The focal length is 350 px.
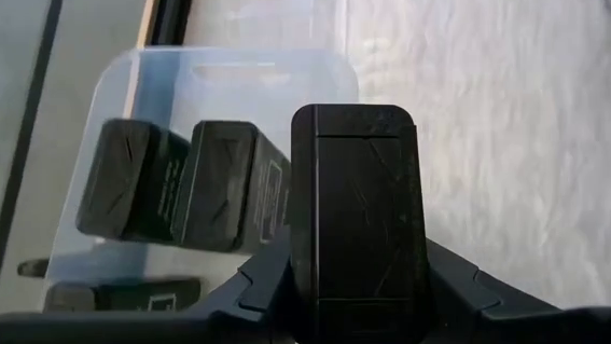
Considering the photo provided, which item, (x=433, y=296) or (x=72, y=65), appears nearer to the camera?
(x=433, y=296)

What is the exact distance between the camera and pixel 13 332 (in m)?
0.035

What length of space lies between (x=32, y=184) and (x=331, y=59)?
1662 mm

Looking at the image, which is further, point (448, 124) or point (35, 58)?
point (35, 58)

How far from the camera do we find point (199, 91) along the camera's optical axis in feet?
0.901

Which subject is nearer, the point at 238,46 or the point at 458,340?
the point at 458,340

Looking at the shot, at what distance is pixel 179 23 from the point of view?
28.8 centimetres

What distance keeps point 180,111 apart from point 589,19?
0.931ft

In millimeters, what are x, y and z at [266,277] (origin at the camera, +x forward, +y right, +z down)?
(70, -8, 21)

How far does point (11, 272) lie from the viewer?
1.370m

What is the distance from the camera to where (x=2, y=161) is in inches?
60.02

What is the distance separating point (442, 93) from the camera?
0.742 feet

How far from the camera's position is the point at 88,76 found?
1.515m

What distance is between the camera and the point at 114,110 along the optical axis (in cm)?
19.4

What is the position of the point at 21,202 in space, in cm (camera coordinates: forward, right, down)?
(144.3, -117.4, 12.5)

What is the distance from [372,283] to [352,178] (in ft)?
0.076

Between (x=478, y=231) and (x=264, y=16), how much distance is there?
0.719 ft
